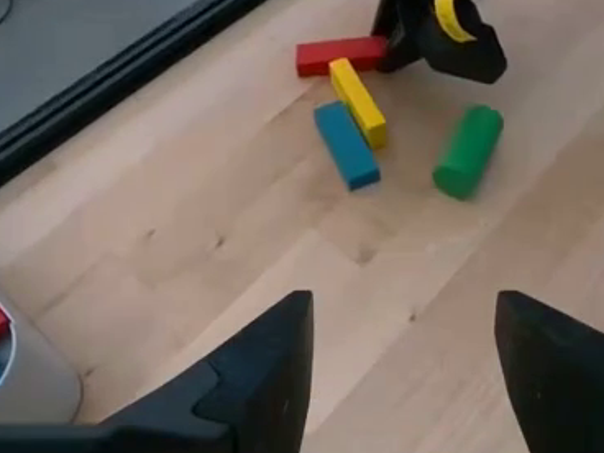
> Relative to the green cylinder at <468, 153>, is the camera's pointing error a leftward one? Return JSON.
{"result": "yes"}
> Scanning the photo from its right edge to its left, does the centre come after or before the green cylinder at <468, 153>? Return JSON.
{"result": "after"}
